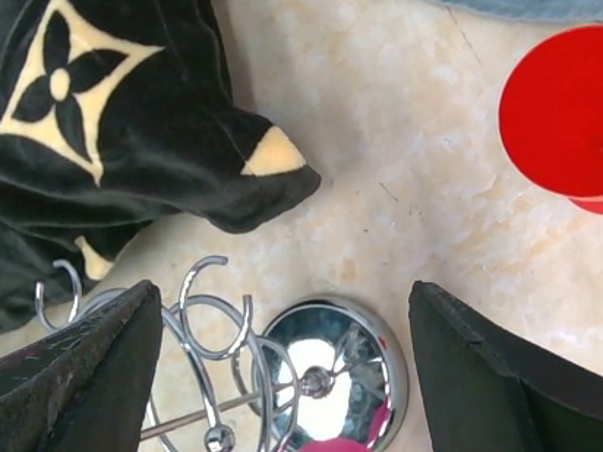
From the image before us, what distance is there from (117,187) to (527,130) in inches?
12.08

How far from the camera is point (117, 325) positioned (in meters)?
0.111

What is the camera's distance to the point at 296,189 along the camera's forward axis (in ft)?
1.485

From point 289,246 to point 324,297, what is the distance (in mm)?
61

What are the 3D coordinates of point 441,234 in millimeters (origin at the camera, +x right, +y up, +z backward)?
(115, -7, -471)

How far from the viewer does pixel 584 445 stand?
0.204 feet

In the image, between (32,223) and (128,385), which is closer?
(128,385)

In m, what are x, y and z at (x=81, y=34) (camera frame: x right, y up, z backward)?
(-0.169, 0.147, -0.436)

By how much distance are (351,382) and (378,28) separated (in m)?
0.313

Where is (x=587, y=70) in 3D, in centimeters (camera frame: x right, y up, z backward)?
(14.2, 7.7, -28.1)

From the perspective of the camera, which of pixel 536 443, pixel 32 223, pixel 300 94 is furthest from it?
pixel 300 94

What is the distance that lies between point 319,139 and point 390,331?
0.186 metres

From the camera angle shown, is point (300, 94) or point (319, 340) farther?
point (300, 94)

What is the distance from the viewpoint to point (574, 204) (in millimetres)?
421

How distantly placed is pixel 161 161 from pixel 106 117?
2.08 inches

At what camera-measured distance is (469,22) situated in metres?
0.473

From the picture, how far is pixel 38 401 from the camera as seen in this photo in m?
0.078

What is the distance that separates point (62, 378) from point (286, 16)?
535 mm

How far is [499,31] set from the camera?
45.9 centimetres

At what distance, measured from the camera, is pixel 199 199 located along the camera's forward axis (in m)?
0.449

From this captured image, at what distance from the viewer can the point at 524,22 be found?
17.70 inches

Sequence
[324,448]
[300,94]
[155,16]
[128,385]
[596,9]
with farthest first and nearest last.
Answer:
[300,94] → [155,16] → [596,9] → [324,448] → [128,385]
